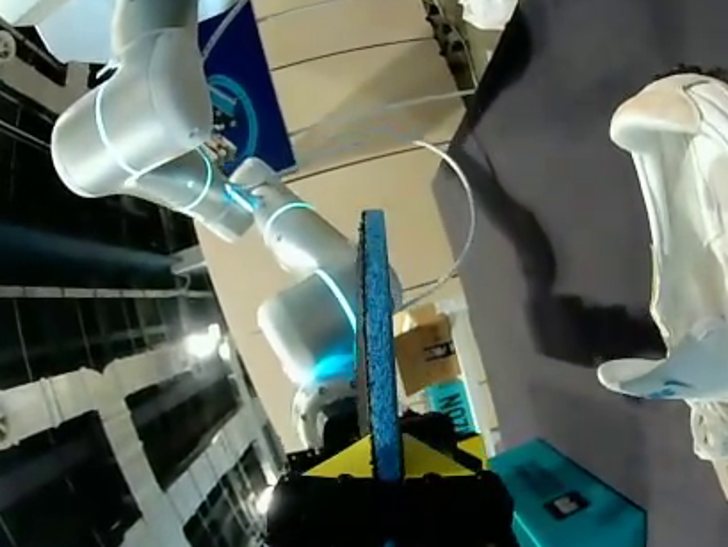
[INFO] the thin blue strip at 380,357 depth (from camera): 0.10 meters.
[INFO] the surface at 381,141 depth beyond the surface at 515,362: 1.44 meters.
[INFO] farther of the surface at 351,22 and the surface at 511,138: The surface at 351,22.
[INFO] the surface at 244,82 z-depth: 1.63 meters.
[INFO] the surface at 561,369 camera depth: 0.51 meters.
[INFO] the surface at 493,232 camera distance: 0.67 meters.
